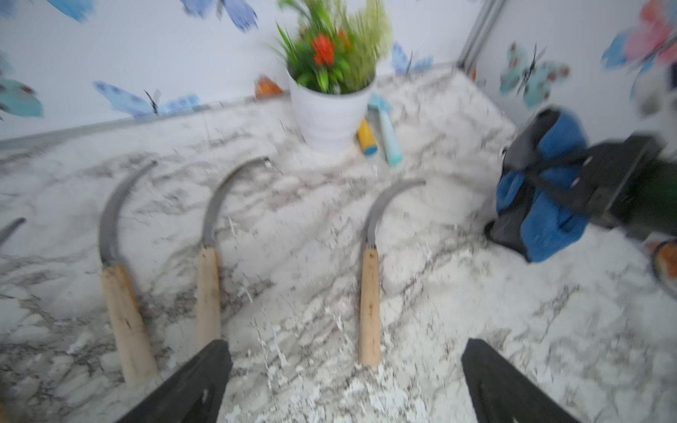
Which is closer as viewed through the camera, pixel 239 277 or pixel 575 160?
pixel 575 160

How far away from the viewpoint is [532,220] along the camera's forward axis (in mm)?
255

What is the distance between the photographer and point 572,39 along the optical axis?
437 mm

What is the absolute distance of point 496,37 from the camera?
0.543m

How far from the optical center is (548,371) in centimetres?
28.7

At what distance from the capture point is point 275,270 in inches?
12.14

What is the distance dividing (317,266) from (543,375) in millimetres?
299

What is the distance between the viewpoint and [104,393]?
232mm

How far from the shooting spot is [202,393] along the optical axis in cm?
7.7

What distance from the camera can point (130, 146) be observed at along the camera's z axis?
0.376 meters

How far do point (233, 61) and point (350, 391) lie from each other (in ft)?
1.662

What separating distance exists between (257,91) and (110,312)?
15.97 inches

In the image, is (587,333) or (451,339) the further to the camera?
(587,333)

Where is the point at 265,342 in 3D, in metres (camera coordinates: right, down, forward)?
(-0.086, 0.134, 0.268)

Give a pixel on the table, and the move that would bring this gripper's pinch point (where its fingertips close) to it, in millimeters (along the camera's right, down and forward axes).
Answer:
[457, 311], offset (151, 66, 214)

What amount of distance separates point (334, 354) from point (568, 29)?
657 millimetres

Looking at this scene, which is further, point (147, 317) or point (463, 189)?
point (463, 189)

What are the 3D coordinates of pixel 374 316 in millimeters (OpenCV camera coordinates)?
(38, 110, 278)
